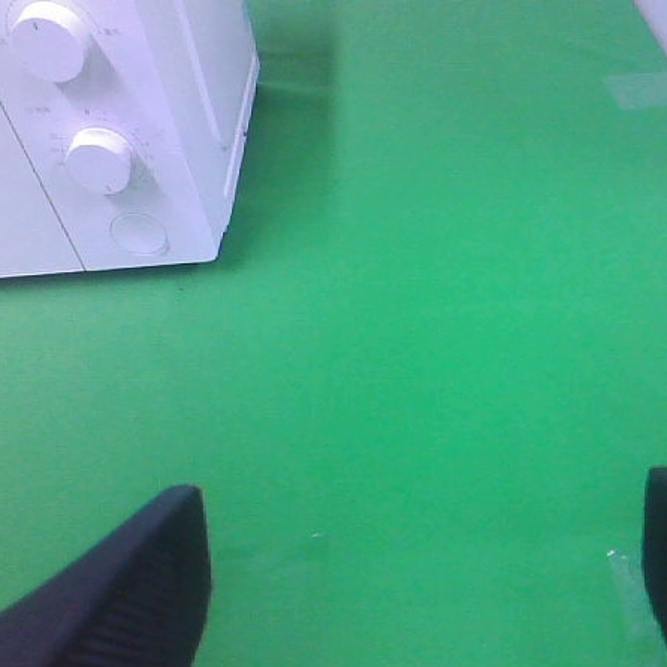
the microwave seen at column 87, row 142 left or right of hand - left
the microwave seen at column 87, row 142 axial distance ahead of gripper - 13.8in
